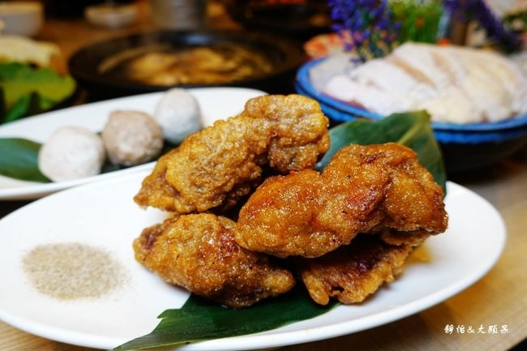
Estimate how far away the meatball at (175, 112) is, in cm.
29.3
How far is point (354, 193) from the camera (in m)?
0.15
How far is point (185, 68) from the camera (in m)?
0.45
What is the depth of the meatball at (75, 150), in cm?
24.0
